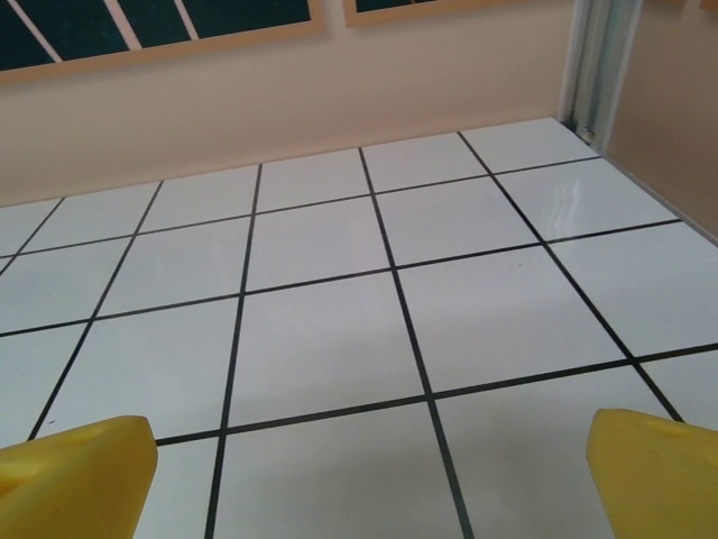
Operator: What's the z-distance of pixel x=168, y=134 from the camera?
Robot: 44.3cm
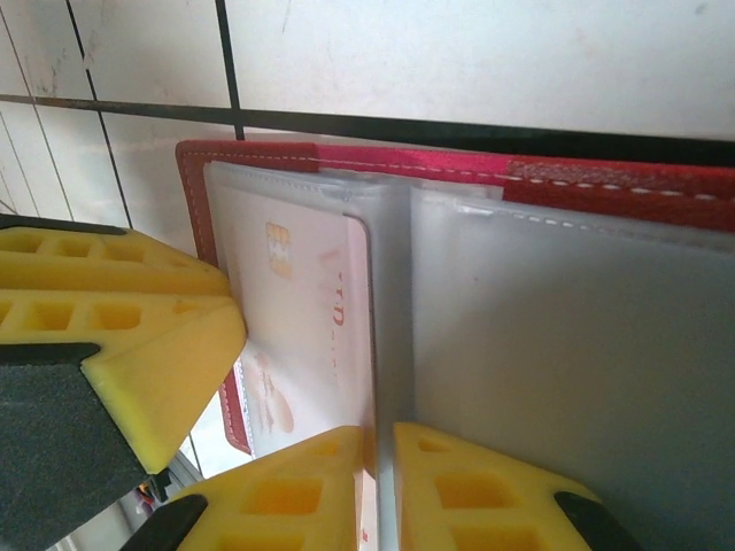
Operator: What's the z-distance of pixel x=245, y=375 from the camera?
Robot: 13.1cm
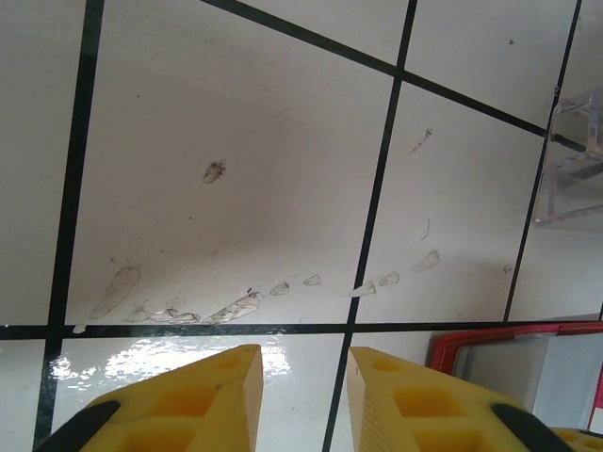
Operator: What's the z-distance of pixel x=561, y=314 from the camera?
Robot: 21.8cm
